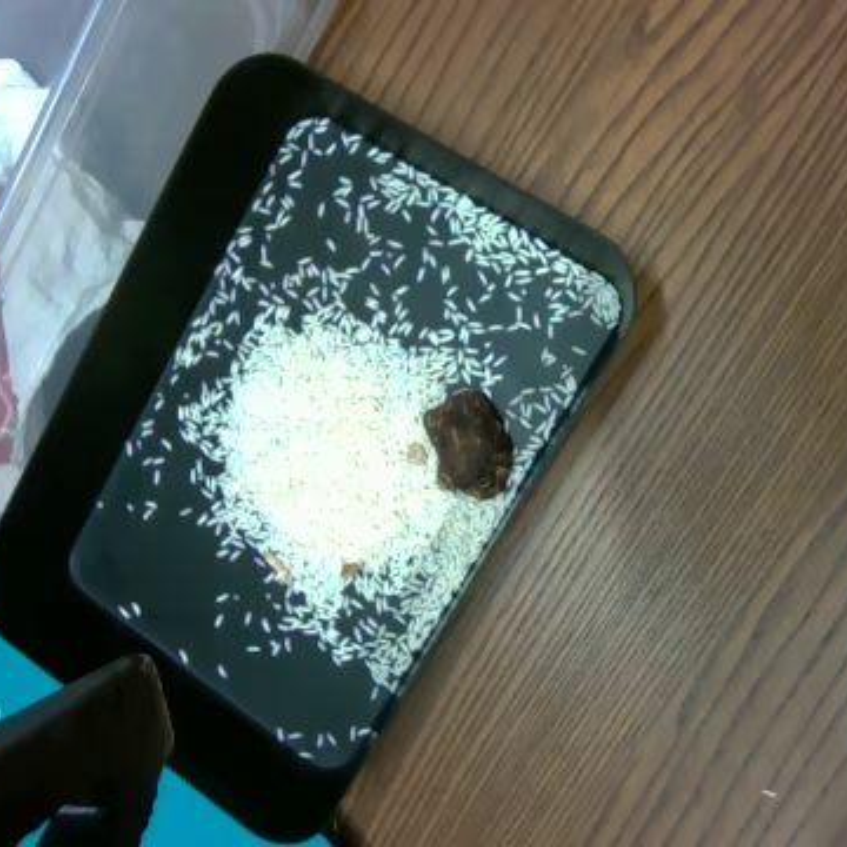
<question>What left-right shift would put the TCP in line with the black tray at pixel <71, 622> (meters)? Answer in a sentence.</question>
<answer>For the fingers to line up with the black tray at pixel <71, 622>, the hand should shift 0.211 m to the left.</answer>
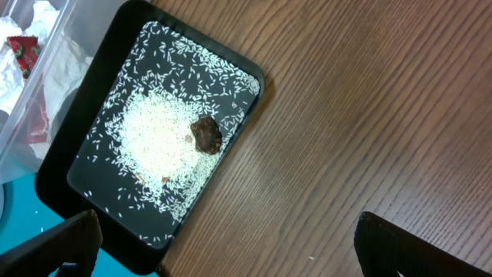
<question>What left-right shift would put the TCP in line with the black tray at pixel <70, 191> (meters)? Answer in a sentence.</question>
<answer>For the fingers to line up with the black tray at pixel <70, 191>, the hand should shift 0.212 m to the left.</answer>
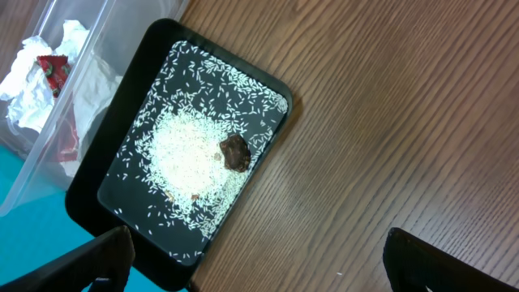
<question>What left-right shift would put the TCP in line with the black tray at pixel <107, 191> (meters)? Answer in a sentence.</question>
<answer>For the fingers to line up with the black tray at pixel <107, 191>, the hand should shift 0.206 m to the left.</answer>
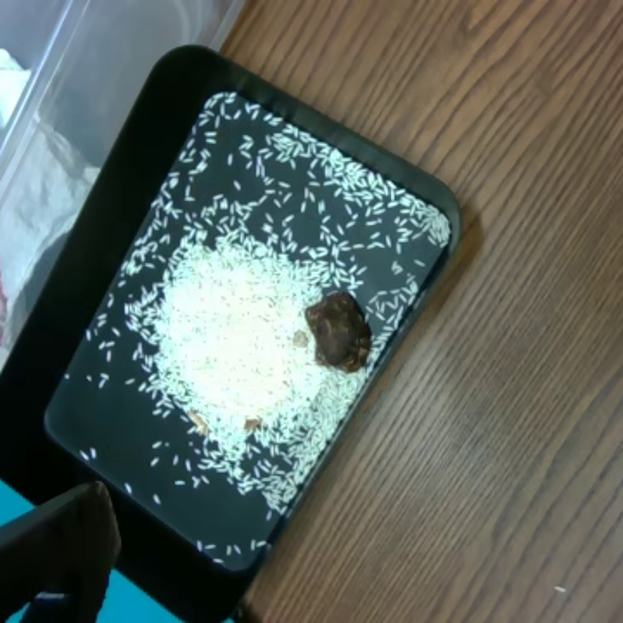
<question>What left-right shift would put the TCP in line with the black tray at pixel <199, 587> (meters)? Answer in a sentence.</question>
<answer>For the fingers to line up with the black tray at pixel <199, 587>, the hand should shift 0.107 m to the left.</answer>
